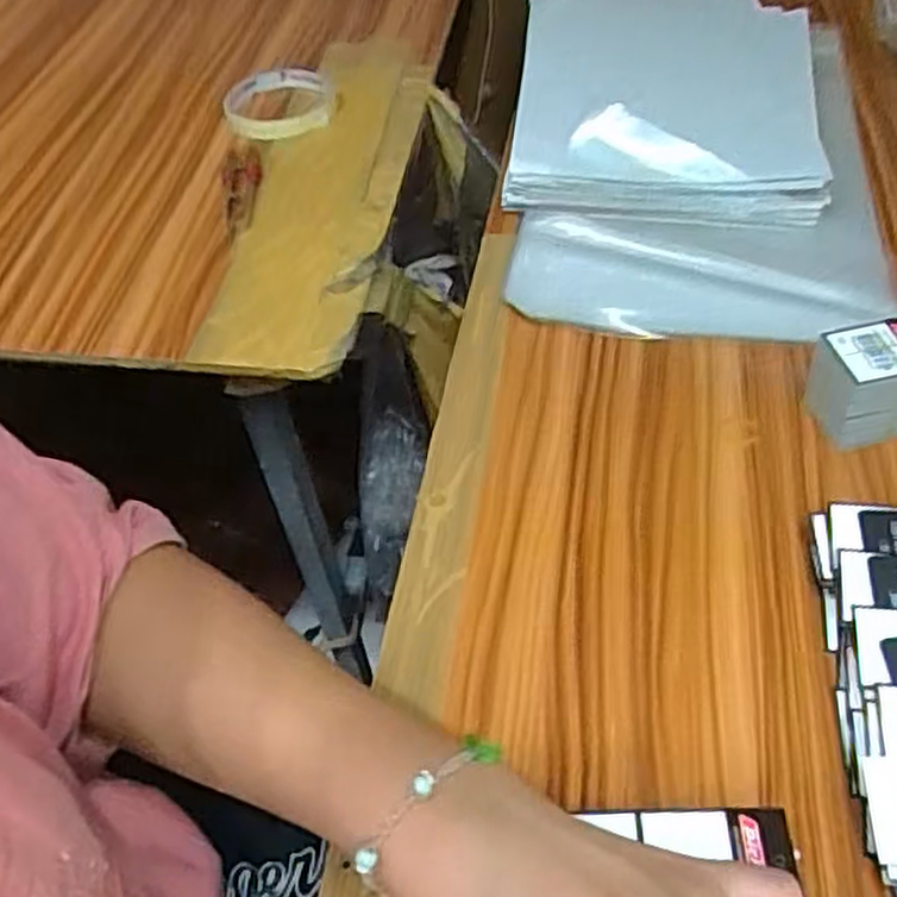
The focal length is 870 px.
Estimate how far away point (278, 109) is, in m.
0.665
